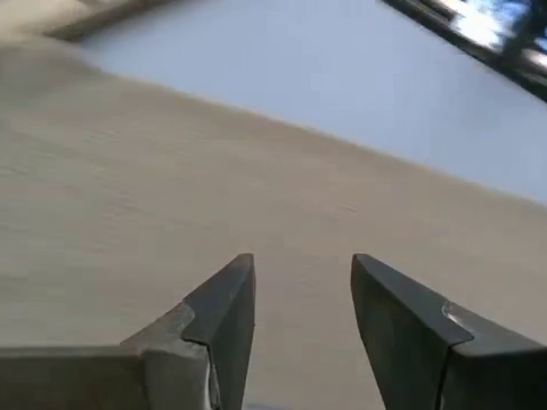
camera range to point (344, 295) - 268 mm
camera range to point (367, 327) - 92 mm
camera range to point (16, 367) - 35 mm
